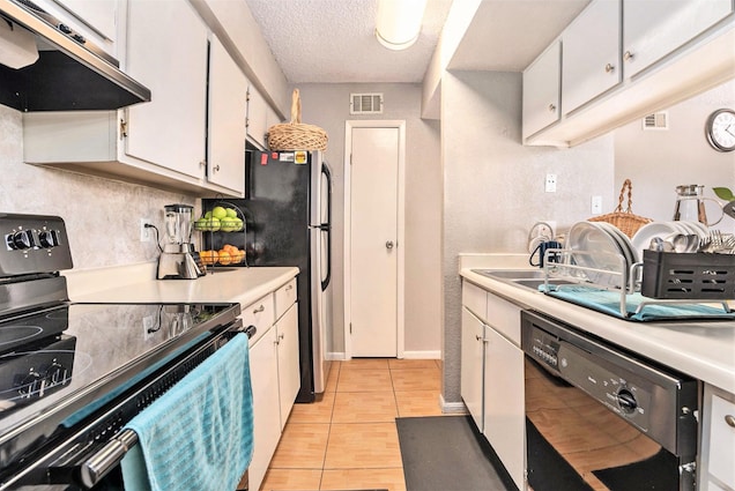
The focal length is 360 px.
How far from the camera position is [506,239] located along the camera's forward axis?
2.17 metres

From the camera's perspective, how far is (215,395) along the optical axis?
2.72 ft

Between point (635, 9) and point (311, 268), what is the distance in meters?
1.91

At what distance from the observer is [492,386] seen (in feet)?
5.28

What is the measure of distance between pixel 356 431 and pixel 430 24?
2532 mm

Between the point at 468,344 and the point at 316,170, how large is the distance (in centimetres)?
141

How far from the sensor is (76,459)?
0.48 m

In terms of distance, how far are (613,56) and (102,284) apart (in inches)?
82.5

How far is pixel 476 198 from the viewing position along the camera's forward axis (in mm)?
2180

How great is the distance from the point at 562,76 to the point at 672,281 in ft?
4.21

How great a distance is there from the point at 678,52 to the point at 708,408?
3.33ft

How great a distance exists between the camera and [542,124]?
1884 millimetres

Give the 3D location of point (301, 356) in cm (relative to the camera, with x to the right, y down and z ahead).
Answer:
(-43, 72, 232)

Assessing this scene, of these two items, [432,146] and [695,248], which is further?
[432,146]

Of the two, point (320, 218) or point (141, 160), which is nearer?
point (141, 160)

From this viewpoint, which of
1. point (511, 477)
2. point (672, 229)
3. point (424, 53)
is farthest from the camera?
point (424, 53)

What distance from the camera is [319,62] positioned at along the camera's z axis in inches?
110

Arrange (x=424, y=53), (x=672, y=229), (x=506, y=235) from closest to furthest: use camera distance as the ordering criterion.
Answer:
(x=672, y=229) → (x=506, y=235) → (x=424, y=53)

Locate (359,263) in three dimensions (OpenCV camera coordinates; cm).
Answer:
(-7, 17, 319)

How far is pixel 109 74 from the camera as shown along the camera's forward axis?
895mm

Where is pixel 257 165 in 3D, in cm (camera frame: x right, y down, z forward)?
(-71, -51, 228)

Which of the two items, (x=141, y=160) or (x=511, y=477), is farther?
(x=511, y=477)

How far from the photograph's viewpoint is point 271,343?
5.40ft
